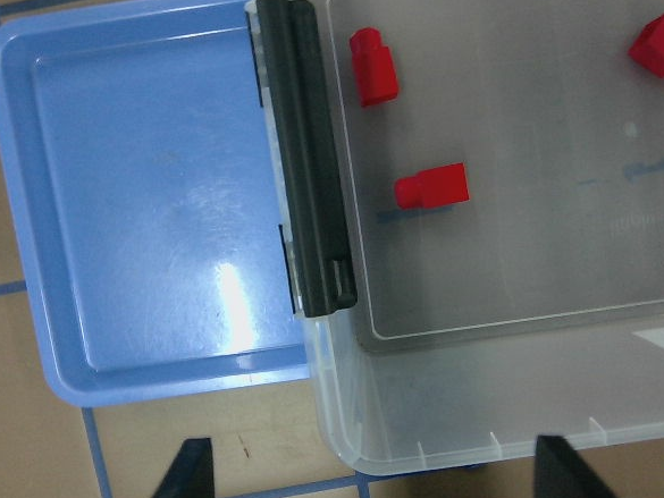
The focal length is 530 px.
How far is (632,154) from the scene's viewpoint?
45.4 centimetres

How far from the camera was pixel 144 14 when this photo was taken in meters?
0.43

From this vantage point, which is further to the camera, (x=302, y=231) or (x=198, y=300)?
(x=198, y=300)

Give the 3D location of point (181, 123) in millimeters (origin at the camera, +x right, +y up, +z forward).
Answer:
(-131, 109, 457)

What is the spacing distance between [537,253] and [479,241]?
0.174 ft

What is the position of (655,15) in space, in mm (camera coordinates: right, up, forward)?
(276, 200, 443)

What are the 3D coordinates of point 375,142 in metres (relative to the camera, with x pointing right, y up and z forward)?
(0.037, 0.092, 0.454)

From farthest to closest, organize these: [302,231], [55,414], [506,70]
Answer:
1. [55,414]
2. [506,70]
3. [302,231]

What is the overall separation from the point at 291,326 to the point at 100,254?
18.0 cm

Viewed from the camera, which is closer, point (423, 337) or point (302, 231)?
point (302, 231)

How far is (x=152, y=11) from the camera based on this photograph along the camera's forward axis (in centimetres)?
42.7

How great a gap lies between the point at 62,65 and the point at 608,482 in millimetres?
617

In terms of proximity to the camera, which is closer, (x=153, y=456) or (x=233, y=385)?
(x=233, y=385)

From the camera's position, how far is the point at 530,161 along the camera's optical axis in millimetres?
456

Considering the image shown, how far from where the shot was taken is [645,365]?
378mm

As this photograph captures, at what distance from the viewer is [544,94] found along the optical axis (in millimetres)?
450

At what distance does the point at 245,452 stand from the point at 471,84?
0.39m

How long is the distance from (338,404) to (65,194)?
31.9 cm

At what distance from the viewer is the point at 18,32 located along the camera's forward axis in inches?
16.89

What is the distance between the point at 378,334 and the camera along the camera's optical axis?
1.544 feet

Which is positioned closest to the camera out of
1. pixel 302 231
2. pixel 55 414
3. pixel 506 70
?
pixel 302 231

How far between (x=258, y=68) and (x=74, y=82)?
0.24 m

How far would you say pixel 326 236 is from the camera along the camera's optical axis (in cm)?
29.3
